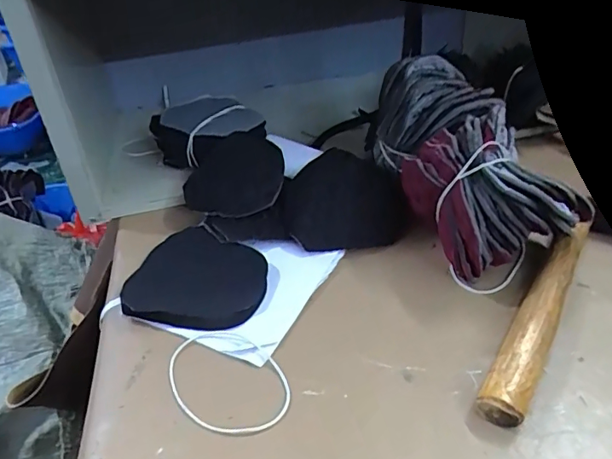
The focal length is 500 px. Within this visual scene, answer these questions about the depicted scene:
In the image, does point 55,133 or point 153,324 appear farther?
point 55,133

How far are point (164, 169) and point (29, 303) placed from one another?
0.376m

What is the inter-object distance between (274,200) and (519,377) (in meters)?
0.238

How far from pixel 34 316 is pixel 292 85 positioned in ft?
1.664

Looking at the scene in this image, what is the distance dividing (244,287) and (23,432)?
0.500 meters

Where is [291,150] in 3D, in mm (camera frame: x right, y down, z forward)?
(-13, -74, 470)

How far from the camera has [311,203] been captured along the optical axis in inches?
16.85

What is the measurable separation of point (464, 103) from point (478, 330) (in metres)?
0.170

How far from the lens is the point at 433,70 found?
41.0 centimetres

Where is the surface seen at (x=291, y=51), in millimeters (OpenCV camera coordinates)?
(-19, -232, 652)

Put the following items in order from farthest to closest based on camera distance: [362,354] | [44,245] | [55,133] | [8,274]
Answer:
1. [44,245]
2. [8,274]
3. [55,133]
4. [362,354]

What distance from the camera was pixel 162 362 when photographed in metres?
0.336

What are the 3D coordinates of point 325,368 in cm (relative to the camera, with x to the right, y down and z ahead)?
(1.2, 9.0, 32.5)

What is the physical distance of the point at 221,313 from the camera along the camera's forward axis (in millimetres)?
362

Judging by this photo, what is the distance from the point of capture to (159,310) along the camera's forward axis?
0.360m

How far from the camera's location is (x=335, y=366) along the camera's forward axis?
324 millimetres

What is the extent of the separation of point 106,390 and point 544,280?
303mm

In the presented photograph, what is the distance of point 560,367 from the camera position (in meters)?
0.307

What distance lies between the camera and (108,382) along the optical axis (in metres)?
0.331

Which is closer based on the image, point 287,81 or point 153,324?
point 153,324

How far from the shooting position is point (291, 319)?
361mm

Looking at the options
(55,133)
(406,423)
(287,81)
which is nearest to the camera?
(406,423)
